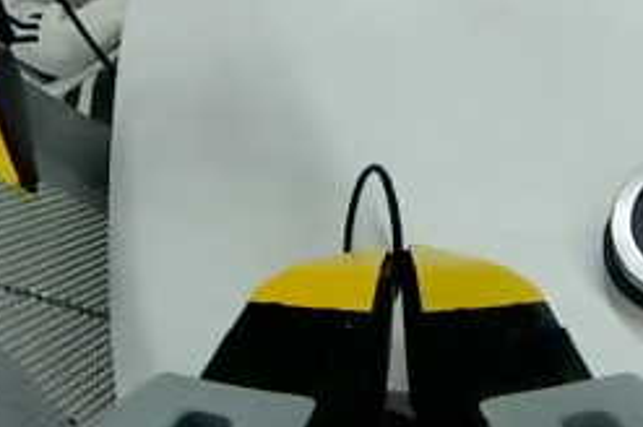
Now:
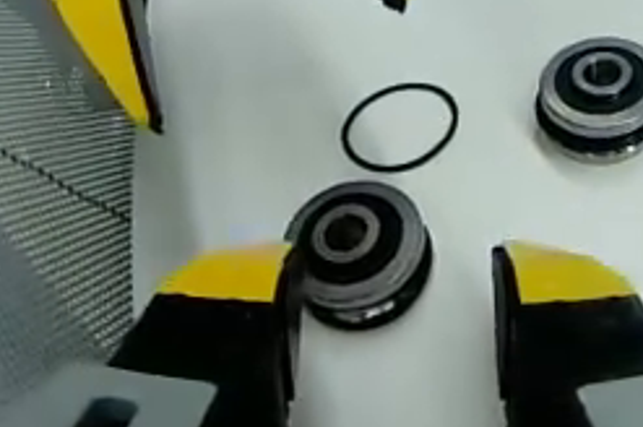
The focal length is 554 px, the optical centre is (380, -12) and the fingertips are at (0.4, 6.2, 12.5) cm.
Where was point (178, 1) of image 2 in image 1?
[144, 72]
